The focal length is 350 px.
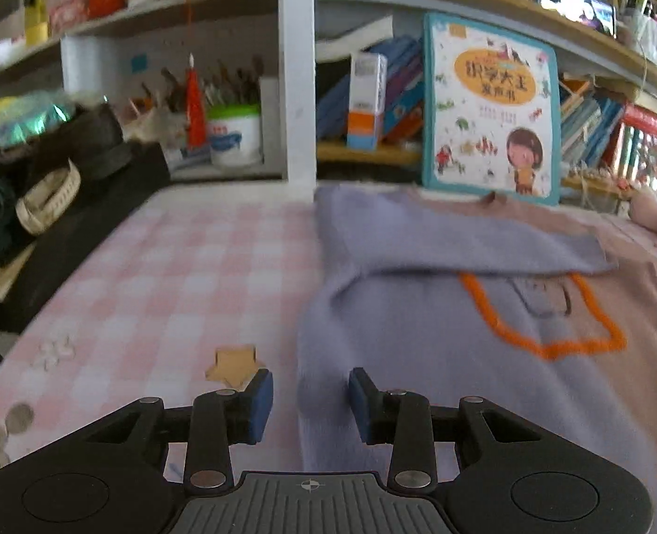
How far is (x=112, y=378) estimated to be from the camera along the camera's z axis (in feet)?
0.581

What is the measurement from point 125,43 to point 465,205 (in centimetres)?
78.0

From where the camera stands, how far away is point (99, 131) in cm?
34.1

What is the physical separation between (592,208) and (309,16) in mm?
566

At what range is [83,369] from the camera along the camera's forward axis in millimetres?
179

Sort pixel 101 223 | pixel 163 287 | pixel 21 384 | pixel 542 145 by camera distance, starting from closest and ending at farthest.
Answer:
1. pixel 21 384
2. pixel 163 287
3. pixel 101 223
4. pixel 542 145

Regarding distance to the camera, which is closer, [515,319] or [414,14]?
[515,319]

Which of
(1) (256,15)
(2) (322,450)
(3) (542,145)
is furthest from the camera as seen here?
(1) (256,15)

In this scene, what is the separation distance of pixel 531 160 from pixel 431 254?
1.121 ft

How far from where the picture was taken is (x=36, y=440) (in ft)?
0.419

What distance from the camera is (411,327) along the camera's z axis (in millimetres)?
218

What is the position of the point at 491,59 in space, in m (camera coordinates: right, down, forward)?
(0.253, -0.325, 0.429)

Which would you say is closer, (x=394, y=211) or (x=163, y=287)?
(x=163, y=287)

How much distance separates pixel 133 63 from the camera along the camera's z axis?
617 mm

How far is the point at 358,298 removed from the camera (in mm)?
240

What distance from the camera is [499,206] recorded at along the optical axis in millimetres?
403

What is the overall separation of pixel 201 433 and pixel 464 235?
0.301 metres

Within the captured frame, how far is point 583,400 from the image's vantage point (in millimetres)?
157

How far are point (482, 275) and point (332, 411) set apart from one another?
18.4 cm

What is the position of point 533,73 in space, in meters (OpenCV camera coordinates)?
(0.334, -0.319, 0.432)

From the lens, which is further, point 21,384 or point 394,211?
point 394,211

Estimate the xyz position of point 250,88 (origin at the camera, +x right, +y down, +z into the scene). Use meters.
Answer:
(-0.143, -0.343, 0.593)

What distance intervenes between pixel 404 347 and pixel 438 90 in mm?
408
